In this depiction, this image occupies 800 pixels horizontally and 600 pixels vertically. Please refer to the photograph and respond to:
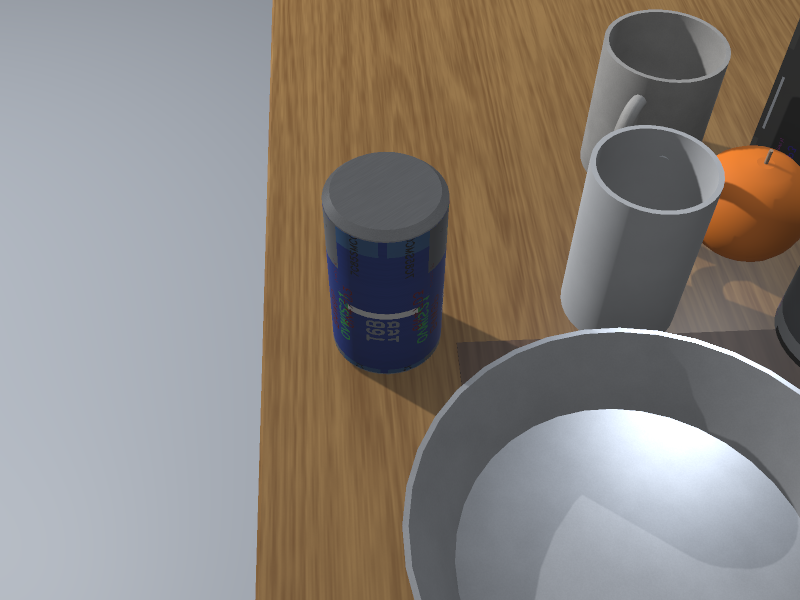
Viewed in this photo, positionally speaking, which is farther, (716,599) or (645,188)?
(645,188)

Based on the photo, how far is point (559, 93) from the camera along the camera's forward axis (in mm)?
706

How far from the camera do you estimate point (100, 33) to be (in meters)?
2.30

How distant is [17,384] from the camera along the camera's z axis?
5.287 feet

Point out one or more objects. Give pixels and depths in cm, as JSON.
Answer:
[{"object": "mug", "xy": [658, 56], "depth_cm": 63.1}]

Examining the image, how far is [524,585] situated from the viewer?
0.45 metres

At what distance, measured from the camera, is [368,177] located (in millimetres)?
465

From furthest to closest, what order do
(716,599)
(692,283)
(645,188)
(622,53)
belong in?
(622,53) > (692,283) > (645,188) > (716,599)

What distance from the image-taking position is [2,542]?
1.42 meters

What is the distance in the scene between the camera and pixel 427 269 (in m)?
0.47

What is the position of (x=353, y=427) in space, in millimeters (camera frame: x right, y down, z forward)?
(-26, 73, 511)

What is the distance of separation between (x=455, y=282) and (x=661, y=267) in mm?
140

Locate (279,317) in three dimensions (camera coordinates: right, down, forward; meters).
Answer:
(-0.075, 0.011, 0.561)

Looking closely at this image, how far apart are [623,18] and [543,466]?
309mm

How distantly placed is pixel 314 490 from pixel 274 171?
0.26 m

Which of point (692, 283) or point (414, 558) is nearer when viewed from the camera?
point (414, 558)

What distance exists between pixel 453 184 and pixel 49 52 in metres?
1.93

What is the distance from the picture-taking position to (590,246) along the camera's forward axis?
19.86 inches
